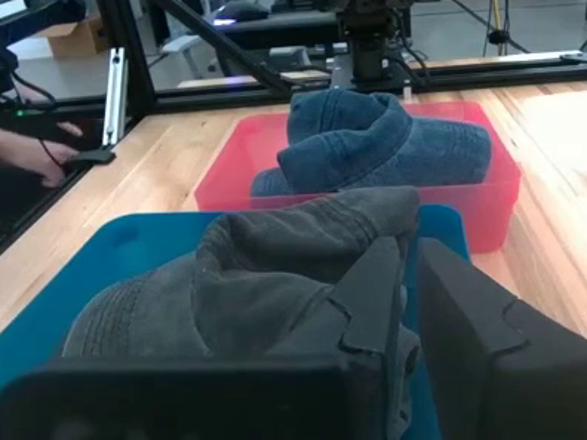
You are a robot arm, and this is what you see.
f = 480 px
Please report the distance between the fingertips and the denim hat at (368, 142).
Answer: Roughly 286 mm.
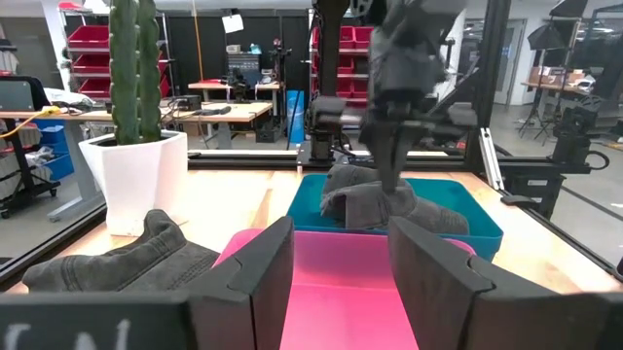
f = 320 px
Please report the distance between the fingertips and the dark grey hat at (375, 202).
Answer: Roughly 268 mm.
